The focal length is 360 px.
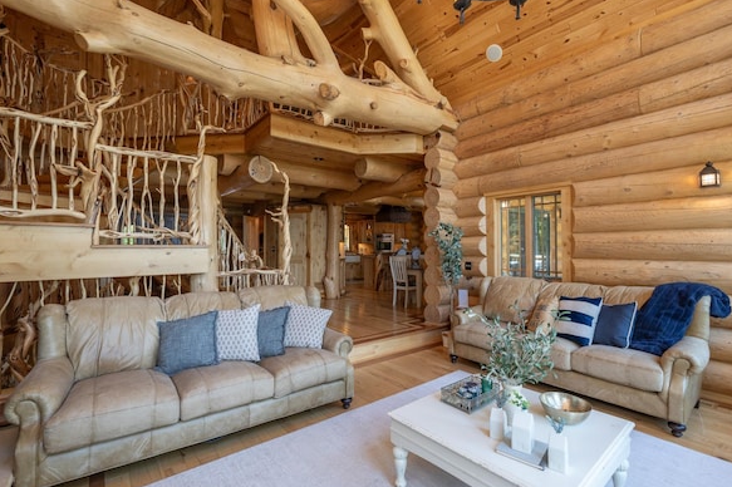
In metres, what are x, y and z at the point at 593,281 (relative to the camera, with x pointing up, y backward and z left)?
(-0.44, -4.16, -2.59)

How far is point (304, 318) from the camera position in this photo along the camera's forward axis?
10.8 ft

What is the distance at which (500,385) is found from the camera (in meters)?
2.18

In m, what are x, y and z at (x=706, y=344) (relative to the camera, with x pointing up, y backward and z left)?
(-0.84, -3.03, -2.81)

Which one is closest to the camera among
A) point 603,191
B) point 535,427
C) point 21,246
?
point 535,427

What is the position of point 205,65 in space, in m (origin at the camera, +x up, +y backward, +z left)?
(1.57, -3.18, 1.43)

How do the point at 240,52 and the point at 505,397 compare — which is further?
the point at 240,52

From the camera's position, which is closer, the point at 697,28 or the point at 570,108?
the point at 697,28

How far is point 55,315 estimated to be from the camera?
2563mm

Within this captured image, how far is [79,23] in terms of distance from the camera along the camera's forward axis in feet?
8.79

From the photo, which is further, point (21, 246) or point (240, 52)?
point (240, 52)

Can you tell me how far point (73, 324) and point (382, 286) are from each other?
759 cm

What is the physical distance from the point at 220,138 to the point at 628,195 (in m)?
5.22

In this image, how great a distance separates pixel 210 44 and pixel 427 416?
11.4 ft

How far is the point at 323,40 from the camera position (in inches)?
154

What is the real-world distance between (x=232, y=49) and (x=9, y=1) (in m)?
1.51

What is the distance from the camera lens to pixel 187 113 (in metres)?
5.77

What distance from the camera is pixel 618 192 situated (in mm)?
3989

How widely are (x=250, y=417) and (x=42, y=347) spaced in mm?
1511

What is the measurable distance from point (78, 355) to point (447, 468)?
258cm

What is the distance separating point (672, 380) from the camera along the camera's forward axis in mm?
2763

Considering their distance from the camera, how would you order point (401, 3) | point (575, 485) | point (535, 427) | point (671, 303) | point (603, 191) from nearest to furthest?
point (575, 485) < point (535, 427) < point (671, 303) < point (603, 191) < point (401, 3)

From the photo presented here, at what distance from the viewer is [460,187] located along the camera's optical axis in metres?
5.59
